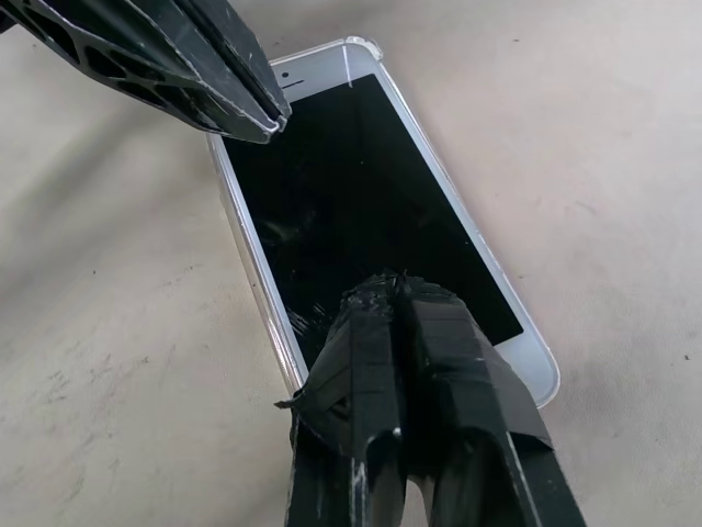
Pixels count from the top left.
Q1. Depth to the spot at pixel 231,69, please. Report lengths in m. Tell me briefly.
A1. Roughly 0.090 m from the viewpoint.

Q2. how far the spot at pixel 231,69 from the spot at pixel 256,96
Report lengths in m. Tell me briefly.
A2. approx 0.007 m

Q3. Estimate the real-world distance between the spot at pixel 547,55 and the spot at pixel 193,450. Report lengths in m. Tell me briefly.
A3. Around 0.173 m, point to point.

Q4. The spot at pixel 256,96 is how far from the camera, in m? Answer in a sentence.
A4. It's about 0.092 m away.

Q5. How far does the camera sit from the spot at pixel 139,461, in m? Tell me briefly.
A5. 0.112 m from the camera.

